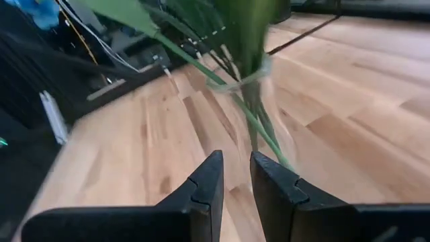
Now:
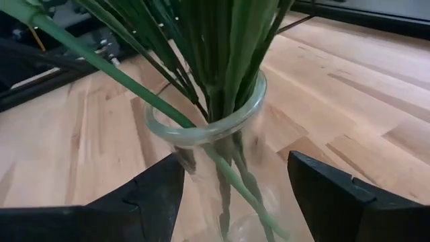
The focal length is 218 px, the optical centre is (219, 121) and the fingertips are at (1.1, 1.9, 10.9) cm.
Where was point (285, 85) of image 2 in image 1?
[313, 76]
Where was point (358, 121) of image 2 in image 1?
[376, 97]
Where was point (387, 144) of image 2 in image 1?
[401, 112]
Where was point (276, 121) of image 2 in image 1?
[305, 103]
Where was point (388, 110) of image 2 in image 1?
[404, 86]
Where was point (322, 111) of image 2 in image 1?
[345, 93]
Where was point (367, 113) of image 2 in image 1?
[385, 91]
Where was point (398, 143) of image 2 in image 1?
[411, 110]
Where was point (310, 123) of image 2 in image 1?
[334, 102]
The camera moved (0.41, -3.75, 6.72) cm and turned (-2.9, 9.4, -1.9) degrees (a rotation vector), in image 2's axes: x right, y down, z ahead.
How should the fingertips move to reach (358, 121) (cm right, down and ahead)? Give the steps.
Same point in image 1: (376, 97)
Lens distortion: small
Without the rotation = (376, 97) rotated by (2.9, -9.4, 1.9) degrees = (329, 93)
Disparity in x = 329 - 358 = -29 px
Pixels from centre = 329 - 219 = 110 px
Depth = (focal length * move right - pixels from centre * move ahead) / disparity = (218 * 0.41 - 110 * 6.72) / (-29) = (89.38 - 739.2) / (-29) = -649.82 / (-29) = 22.4 cm
Right of the camera = (x - centre x) * depth / focal length = (358 - 219) * 22.4 / 218 = 14.3 cm
Down from the camera = (y - centre y) * depth / focal length = (121 - 121) * 22.4 / 218 = 0.0 cm
From the fingertips = (right, down, depth) - fingertips = (14.3, 0.0, 22.4) - (1.1, 1.9, 10.9) = (13.2, -1.9, 11.5) cm
Between the fingers? no
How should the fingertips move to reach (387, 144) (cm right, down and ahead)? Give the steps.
Same point in image 1: (401, 112)
Lens distortion: small
Without the rotation = (401, 112) rotated by (2.9, -9.4, 1.9) degrees = (348, 107)
Disparity in x = 348 - 387 = -39 px
Pixels from centre = 348 - 219 = 129 px
Depth = (focal length * move right - pixels from centre * move ahead) / disparity = (218 * 0.41 - 129 * 6.72) / (-39) = (89.38 - 866.88) / (-39) = -777.5 / (-39) = 19.9 cm
Right of the camera: about 15.5 cm
Down from the camera: about 2.2 cm
From the fingertips = (right, down, depth) - fingertips = (15.5, 2.2, 19.9) - (1.1, 1.9, 10.9) = (14.4, 0.3, 9.0) cm
Between the fingers? no
